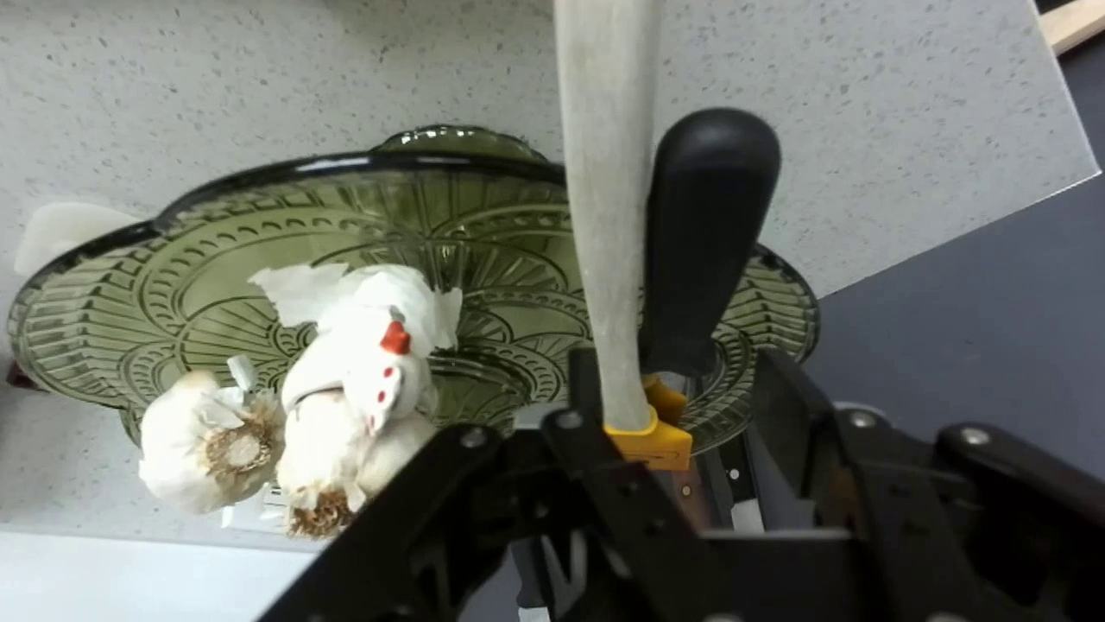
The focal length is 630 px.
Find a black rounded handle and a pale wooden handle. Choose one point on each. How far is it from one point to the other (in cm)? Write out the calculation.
Black rounded handle: pixel (715, 169), depth ≈ 13.9 cm
Pale wooden handle: pixel (608, 28), depth ≈ 11.4 cm
Offset in the image plane ≈ 3.2 cm
Depth offset = 13.9 − 11.4 = 2.5 cm
Distance = √(offset in the image plane² + depth offset²) = √(3.2² + 2.5²) = 4.1 cm
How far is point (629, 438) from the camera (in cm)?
23.9
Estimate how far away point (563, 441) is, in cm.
11.7
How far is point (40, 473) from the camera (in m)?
0.478
